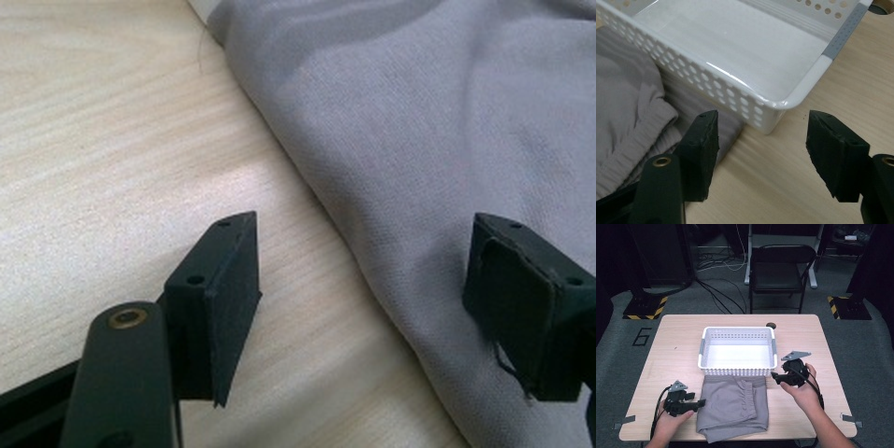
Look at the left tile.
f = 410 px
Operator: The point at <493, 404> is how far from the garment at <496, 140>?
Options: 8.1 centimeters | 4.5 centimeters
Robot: 8.1 centimeters
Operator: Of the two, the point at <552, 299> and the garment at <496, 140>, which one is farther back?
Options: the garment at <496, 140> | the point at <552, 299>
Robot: the garment at <496, 140>
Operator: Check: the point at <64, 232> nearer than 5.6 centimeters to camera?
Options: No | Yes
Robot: No
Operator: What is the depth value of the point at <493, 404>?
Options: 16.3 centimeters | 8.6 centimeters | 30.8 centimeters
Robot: 8.6 centimeters
